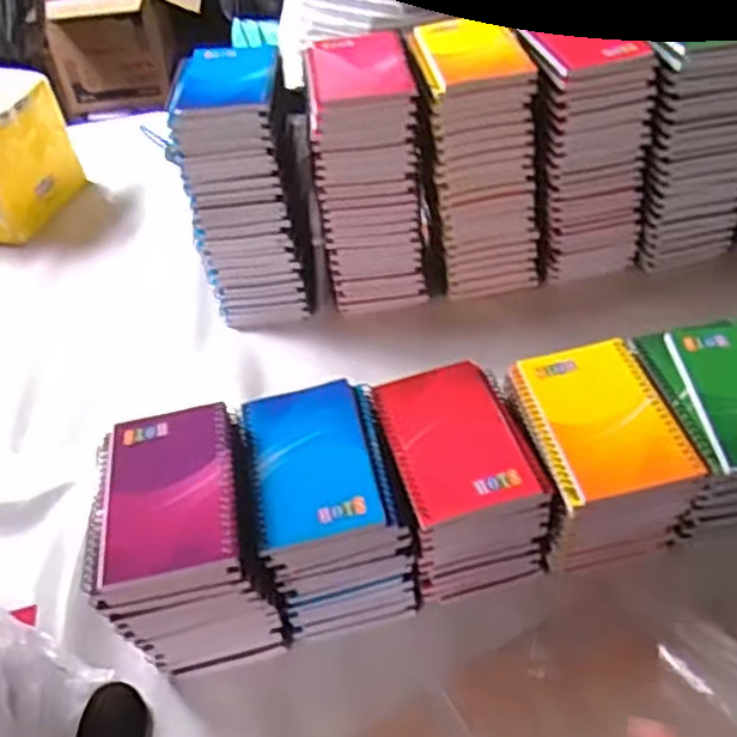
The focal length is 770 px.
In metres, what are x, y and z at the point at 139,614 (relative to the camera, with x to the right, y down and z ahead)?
(-0.140, 0.150, 0.470)

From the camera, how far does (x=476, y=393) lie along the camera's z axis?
0.56 metres

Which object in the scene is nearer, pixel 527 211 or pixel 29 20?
pixel 527 211

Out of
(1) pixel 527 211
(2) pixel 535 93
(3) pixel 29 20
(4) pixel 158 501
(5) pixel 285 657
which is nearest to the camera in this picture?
(4) pixel 158 501

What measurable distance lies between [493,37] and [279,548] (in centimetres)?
48.5

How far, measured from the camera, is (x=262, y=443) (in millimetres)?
532

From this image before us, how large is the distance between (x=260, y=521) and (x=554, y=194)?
1.402ft

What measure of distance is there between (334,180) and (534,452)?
31.8 cm

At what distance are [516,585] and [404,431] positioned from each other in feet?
0.48

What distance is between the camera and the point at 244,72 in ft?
2.26

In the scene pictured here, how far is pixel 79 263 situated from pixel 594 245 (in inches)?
22.56

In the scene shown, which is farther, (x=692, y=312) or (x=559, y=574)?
(x=692, y=312)

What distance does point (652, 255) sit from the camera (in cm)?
77.3

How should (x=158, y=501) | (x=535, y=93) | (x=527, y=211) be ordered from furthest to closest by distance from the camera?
1. (x=527, y=211)
2. (x=535, y=93)
3. (x=158, y=501)

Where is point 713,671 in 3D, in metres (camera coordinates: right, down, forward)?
(0.228, 0.200, 0.510)

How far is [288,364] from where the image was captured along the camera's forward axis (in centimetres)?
72.8

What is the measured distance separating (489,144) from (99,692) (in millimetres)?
535

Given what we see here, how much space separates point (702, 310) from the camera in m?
0.73

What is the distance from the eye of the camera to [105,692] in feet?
1.70

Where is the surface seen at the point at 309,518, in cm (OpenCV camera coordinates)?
(-3.7, 9.5, 48.8)

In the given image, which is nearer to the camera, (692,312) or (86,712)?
(86,712)

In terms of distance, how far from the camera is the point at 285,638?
539 millimetres

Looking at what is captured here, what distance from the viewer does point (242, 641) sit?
52.2cm
